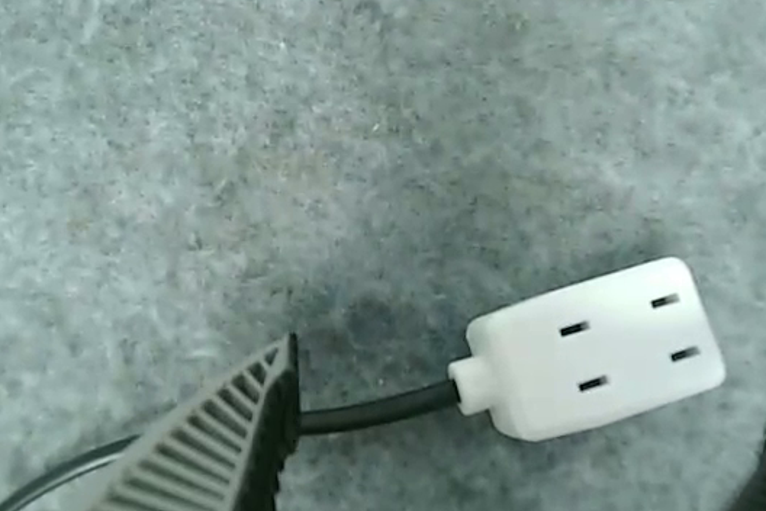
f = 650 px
Measured from the camera, the outlet socket seen at [586, 349] is 13.9cm away.
The width of the outlet socket seen at [586, 349] is 3.0cm.
From one end to the other, the outlet socket seen at [586, 349] is roughly 5.7cm.
